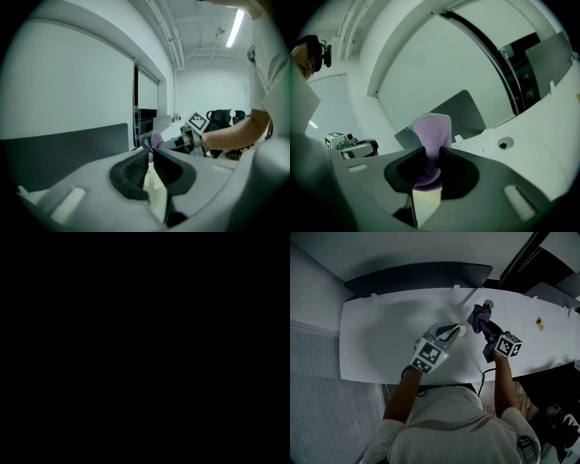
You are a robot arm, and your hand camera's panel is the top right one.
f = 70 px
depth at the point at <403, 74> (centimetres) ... 59.7
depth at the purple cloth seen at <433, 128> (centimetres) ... 10.0
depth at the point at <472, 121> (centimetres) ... 31.3
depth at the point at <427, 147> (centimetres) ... 9.5
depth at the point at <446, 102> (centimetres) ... 33.1
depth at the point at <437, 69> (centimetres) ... 46.7
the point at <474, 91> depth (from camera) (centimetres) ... 42.4
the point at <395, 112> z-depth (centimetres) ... 84.9
